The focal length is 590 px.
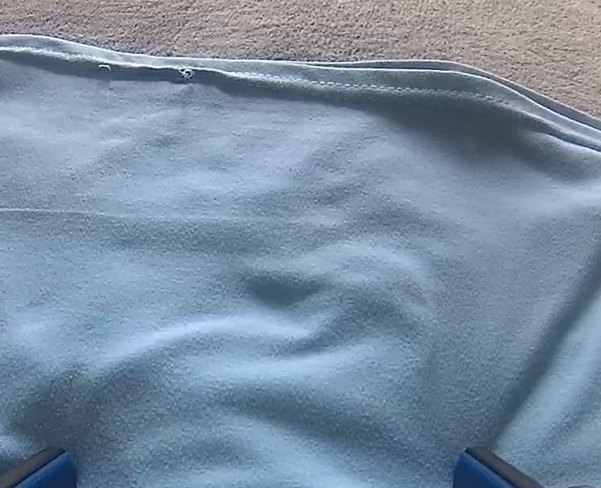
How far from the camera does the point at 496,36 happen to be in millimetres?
285

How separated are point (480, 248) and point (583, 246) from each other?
0.122 feet

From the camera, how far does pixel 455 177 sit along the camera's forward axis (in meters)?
0.200

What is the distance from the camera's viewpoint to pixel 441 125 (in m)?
0.215

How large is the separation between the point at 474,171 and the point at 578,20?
0.193 meters

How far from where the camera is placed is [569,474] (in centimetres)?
13.2

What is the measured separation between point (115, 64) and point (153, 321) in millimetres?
130

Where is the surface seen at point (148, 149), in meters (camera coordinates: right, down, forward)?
(-0.054, -0.035, 0.208)

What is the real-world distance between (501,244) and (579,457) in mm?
71

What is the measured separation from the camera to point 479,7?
12.18 inches

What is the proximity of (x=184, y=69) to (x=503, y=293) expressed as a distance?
150 mm

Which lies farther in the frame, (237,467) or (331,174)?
(331,174)

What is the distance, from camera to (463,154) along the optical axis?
0.207 metres

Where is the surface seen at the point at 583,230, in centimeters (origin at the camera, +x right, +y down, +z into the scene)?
(9.4, -0.7, 18.4)

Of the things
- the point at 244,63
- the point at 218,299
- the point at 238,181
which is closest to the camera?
the point at 218,299

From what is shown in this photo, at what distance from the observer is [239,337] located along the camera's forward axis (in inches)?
6.12

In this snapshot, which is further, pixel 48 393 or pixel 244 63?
pixel 244 63

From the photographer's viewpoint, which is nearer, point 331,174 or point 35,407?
point 35,407

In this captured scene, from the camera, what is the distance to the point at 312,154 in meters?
0.204

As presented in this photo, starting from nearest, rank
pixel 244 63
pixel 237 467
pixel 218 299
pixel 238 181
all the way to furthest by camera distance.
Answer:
pixel 237 467 → pixel 218 299 → pixel 238 181 → pixel 244 63

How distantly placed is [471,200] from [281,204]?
0.063 metres

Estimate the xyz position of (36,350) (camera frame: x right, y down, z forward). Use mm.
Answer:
(-73, 28, 151)

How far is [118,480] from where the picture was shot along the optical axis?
0.422ft
